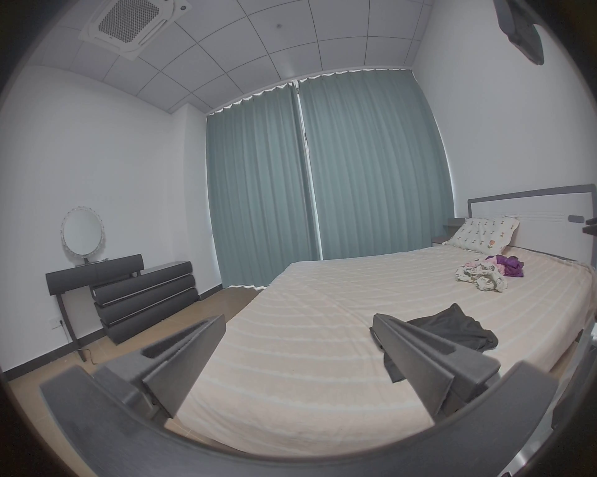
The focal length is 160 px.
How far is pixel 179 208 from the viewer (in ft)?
5.912

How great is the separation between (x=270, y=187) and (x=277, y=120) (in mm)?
965

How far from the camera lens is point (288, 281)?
3.561ft

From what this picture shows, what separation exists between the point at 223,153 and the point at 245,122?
0.555 metres

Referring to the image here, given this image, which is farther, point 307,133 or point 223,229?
point 223,229

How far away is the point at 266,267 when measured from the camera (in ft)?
6.939

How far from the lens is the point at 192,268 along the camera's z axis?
6.067 ft

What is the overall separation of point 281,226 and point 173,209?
4.946 feet

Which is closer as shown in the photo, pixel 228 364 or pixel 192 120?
pixel 228 364

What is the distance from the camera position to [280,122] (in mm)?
1872

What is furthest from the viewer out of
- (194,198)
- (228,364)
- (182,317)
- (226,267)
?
(226,267)

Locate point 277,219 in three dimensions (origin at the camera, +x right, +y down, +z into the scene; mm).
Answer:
(-259, -241, 2018)

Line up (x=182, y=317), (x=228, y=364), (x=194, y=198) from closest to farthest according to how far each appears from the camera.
(x=228, y=364) → (x=182, y=317) → (x=194, y=198)

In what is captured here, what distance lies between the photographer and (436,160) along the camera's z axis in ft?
4.938

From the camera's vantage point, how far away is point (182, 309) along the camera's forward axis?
155.4cm

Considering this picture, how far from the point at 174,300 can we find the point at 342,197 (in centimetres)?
228.8

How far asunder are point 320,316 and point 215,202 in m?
2.199

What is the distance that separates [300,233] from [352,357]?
5.432 ft

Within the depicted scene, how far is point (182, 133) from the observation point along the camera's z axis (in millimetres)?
1714

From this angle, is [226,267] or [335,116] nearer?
[335,116]

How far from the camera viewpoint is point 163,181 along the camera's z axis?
1794 mm

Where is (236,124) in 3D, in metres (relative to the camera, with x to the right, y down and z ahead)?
(-0.913, -1.698, 2.007)

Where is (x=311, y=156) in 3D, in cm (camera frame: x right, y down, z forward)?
(15.9, -100.7, 184.3)
